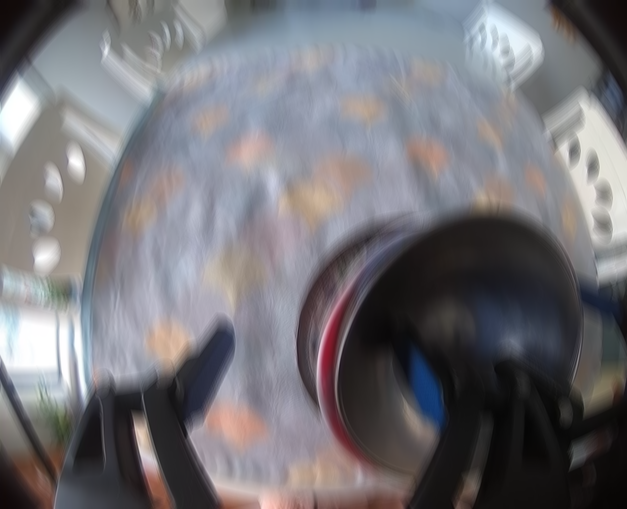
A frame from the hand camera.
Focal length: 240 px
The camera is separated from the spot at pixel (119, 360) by one hundred fifty-eight millimetres.
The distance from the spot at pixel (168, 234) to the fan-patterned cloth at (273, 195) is ninety-eight millimetres.
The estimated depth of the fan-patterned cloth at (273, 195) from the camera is one hundred eighty-two millimetres.
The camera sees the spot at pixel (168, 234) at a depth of one hundred eighty-two millimetres.
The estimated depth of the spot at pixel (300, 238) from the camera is one hundred seventy-three millimetres.
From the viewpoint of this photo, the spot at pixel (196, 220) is one hundred eighty-three millimetres away.
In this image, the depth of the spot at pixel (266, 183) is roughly one hundred eighty-four millimetres.
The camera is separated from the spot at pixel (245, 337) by one hundred fifty-five millimetres.
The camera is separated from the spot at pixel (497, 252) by eighty-nine millimetres.
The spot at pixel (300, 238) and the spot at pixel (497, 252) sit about one hundred twenty-eight millimetres from each other.
